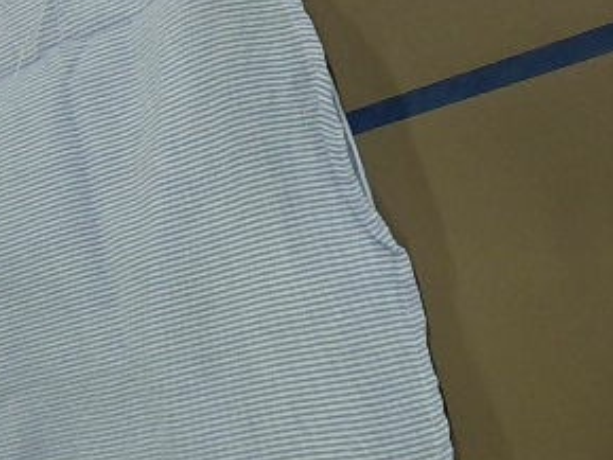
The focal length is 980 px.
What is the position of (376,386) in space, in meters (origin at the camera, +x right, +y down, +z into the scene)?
(0.028, 0.062, 0.385)

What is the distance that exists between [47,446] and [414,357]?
0.613ft

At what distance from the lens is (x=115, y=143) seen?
0.450m

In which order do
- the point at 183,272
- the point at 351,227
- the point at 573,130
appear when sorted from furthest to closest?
the point at 183,272 → the point at 351,227 → the point at 573,130

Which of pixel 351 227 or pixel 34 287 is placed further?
pixel 34 287

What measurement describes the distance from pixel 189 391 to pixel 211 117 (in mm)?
118

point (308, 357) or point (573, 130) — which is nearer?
point (573, 130)

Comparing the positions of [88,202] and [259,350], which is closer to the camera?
[259,350]

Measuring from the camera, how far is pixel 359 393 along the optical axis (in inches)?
15.26

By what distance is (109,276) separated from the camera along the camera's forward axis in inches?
17.34

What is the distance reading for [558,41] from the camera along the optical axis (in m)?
0.361

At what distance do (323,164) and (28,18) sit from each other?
0.578ft

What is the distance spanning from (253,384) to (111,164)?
12.2 cm

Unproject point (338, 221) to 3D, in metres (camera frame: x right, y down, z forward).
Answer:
(0.013, -0.003, 0.397)

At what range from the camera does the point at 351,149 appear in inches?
15.76

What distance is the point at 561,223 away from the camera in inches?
14.20

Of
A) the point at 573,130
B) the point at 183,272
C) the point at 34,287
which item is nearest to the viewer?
the point at 573,130

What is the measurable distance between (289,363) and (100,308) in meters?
0.095

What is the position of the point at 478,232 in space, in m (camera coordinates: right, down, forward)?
(0.066, 0.001, 0.376)

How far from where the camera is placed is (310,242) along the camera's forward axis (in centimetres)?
40.3

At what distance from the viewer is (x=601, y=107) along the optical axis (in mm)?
354

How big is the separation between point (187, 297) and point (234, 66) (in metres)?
0.101

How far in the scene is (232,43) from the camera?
1.380 ft
